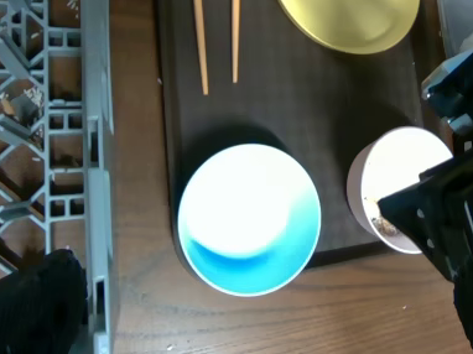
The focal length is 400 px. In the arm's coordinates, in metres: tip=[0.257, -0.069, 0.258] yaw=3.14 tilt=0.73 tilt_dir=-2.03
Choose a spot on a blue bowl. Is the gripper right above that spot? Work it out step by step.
Blue bowl: at (250, 206)
Where the gripper would land: (151, 223)
Gap right in the image ≈ 0.085 m
Gap up in the image ≈ 0.016 m
Image right, in the arm's axes = (cos(yaw), sin(yaw)) = (cos(3.14), sin(3.14)) = (-1.000, 0.002)
Image up, in the arm's axes = (-sin(yaw), cos(yaw)) = (-0.002, -1.000)
Move = gap right × image right + gap up × image up = 0.085 × (-1.000, 0.002) + 0.016 × (-0.002, -1.000) = (-0.085, -0.016) m
New position = tip + move = (0.257, -0.069) + (-0.085, -0.016) = (0.172, -0.085) m
Distance to move = √((-0.085)² + (-0.016)²) = 0.086 m
Lined up (within 0.02 m)? 0.086 ≥ 0.02, so no
